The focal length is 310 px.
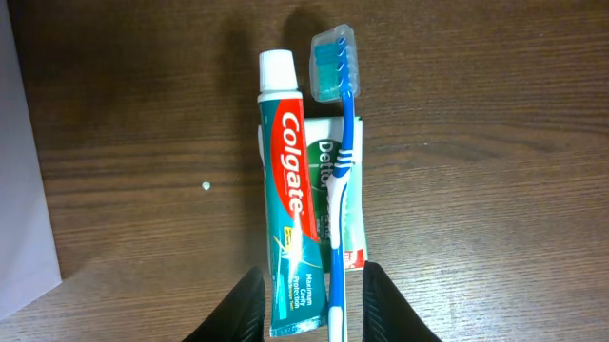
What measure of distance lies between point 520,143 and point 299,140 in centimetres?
15.5

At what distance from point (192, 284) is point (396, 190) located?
143 mm

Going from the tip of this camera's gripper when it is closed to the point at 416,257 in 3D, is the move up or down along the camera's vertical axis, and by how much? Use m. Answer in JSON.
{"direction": "down", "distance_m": 0.023}

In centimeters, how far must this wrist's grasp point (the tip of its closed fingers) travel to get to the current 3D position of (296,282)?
6.2

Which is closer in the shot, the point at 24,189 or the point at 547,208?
the point at 24,189

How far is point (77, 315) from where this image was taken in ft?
0.64

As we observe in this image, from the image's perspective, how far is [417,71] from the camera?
0.19 metres

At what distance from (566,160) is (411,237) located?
0.12m

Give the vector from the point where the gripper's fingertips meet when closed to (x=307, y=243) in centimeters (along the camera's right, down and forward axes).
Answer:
(0.3, 0.1, 5.7)

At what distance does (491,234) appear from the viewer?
0.20 metres

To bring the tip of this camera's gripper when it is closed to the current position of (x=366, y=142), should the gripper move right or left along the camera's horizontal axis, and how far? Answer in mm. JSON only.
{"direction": "right", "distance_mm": 41}

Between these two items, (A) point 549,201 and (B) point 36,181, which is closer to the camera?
(B) point 36,181

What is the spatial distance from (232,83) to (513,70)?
17.8cm

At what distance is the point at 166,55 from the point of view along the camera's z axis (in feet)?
0.60

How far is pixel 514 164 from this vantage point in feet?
0.66

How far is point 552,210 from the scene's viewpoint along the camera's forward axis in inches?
8.07

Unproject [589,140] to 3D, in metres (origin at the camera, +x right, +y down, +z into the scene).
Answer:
(0.190, -0.020, 0.202)

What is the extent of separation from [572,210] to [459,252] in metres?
0.08

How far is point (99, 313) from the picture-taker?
19.5 centimetres

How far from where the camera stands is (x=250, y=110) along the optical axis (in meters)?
0.19

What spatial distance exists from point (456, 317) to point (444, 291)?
21 millimetres

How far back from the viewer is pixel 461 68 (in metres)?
0.19

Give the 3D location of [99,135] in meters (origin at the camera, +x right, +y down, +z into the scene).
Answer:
(-0.123, -0.021, 0.186)

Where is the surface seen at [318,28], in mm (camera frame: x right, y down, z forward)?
(10, -87, 188)
